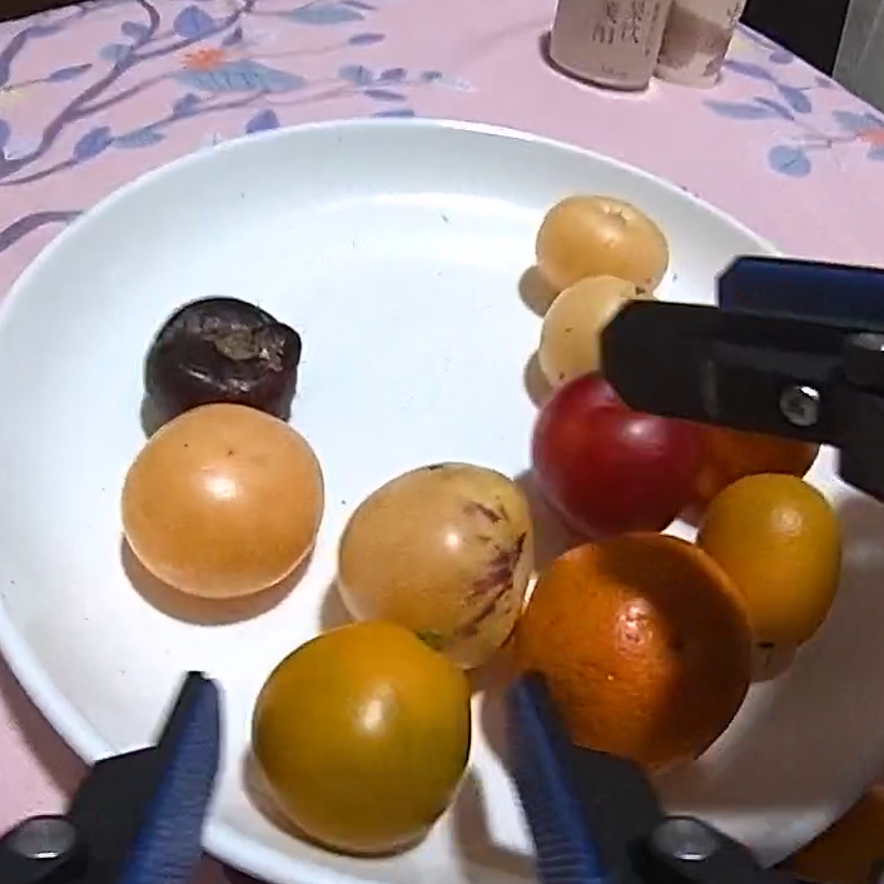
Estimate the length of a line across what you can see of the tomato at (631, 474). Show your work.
Actual size: about 3.7 cm
Endpoints: (536, 425), (686, 503)
Size in the image = sqrt((686 - 536)^2 + (503 - 425)^2) = 169 px
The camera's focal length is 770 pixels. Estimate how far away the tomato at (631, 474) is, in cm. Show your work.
Distance from the camera = focal length * actual size / size in the image = 770 * 3.7 / 169 = 16.9 cm
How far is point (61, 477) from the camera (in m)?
0.176
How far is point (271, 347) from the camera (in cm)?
18.8
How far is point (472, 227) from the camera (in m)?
0.261
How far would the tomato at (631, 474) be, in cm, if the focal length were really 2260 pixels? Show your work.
Distance from the camera = focal length * actual size / size in the image = 2260 * 3.7 / 169 = 49.5 cm
